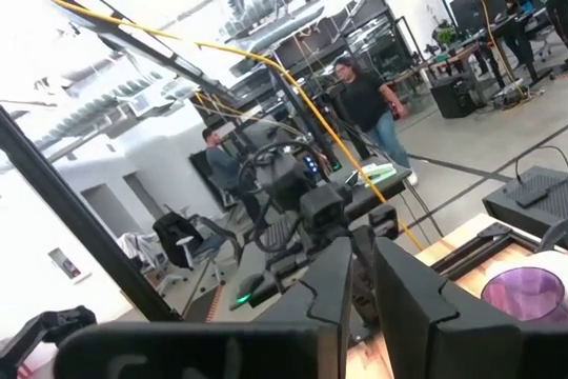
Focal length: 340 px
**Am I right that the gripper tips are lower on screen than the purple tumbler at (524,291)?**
no

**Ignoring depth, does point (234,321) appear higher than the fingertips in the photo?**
no

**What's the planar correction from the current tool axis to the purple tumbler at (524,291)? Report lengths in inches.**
9.3 inches to the right, 8.5 inches down

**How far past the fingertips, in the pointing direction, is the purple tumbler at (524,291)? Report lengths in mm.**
268 millimeters

